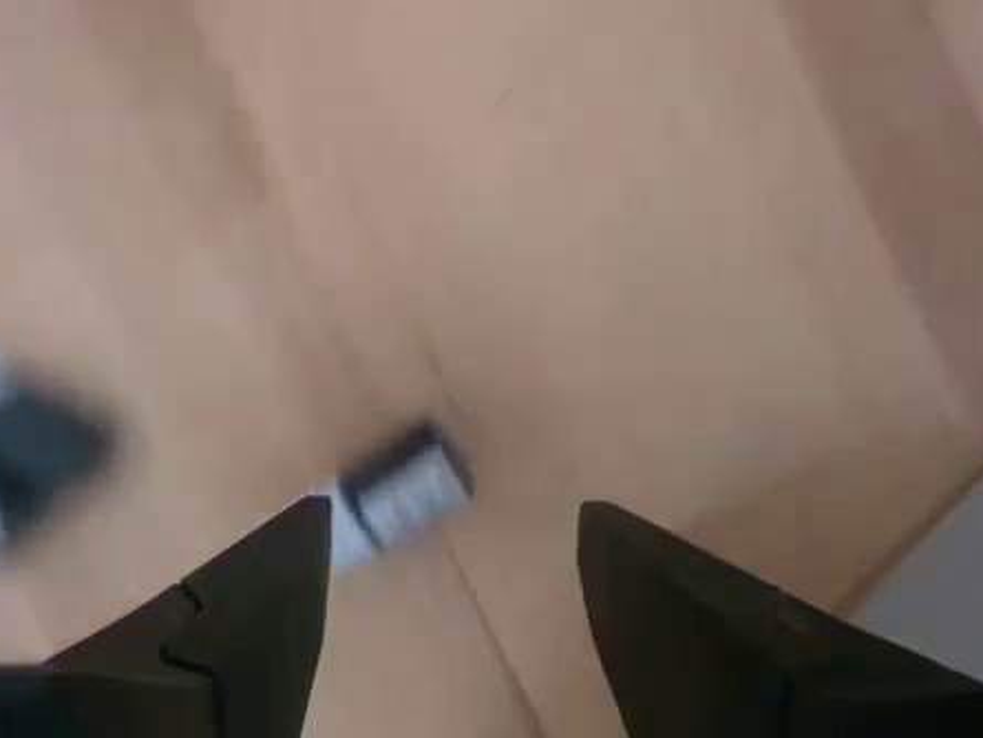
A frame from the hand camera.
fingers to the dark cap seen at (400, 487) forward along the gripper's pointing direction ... 3.1 cm
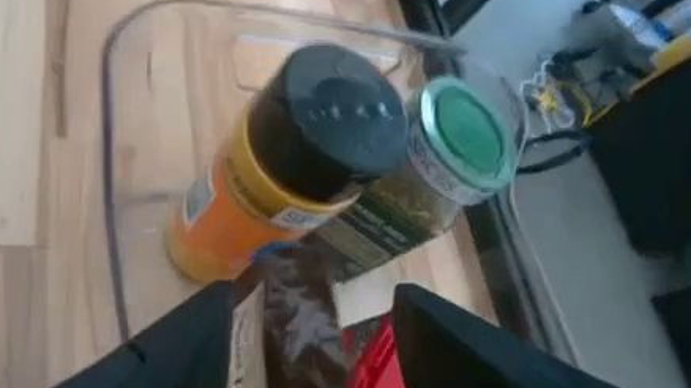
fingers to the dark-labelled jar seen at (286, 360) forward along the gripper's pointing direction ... 0.9 cm
